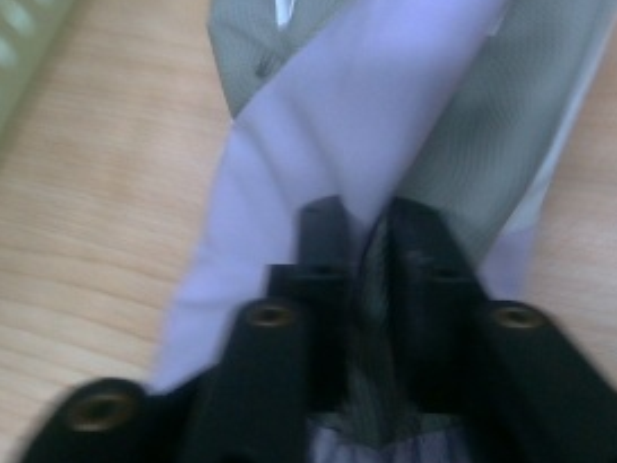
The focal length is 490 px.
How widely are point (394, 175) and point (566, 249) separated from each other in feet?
0.24

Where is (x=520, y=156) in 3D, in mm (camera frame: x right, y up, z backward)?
(43, 15, -97)

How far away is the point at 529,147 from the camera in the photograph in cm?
9.8

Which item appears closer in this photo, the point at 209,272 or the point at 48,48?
the point at 209,272

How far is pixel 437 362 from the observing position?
0.08 m

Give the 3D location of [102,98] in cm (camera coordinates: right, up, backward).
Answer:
(-7.8, 5.1, -18.5)

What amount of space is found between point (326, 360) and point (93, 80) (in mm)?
163

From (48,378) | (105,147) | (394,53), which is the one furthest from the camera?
(105,147)

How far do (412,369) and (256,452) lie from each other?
0.03 meters

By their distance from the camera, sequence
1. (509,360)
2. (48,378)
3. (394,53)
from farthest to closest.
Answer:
(48,378) → (394,53) → (509,360)

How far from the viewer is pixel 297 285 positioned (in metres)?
0.07

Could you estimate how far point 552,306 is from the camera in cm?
12.9

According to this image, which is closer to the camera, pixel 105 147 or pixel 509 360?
pixel 509 360

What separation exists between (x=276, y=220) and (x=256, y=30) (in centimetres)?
6.0

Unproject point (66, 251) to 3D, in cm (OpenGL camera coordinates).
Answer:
(-8.0, -0.7, -16.4)

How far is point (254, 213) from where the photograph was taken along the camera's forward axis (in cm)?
10.1

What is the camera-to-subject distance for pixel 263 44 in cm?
12.5

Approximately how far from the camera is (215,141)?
16.9cm

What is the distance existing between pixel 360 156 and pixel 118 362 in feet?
0.34

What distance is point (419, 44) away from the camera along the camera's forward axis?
88 millimetres

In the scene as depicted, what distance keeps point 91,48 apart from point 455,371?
188 millimetres

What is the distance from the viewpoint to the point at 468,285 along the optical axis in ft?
0.24

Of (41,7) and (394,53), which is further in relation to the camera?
(41,7)
